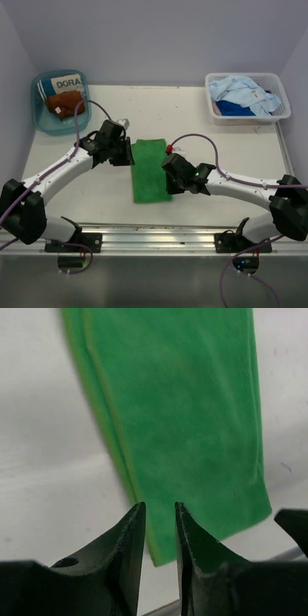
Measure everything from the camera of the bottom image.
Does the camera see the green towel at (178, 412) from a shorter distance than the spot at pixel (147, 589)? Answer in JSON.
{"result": true}
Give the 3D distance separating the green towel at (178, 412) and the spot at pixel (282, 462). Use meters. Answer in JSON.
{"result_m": 0.16}
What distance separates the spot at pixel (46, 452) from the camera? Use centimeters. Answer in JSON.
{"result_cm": 22}
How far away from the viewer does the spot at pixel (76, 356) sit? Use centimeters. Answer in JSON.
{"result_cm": 20}
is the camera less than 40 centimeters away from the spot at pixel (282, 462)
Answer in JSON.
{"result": true}
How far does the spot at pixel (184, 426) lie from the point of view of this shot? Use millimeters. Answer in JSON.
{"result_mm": 237}
